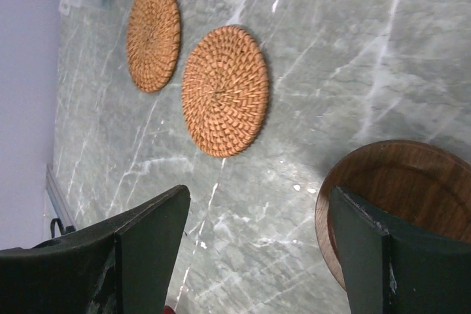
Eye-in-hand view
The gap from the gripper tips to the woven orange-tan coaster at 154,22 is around 8.7 in.
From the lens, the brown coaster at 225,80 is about 8.2 in away.
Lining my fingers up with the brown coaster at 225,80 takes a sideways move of 1.1 in to the left.
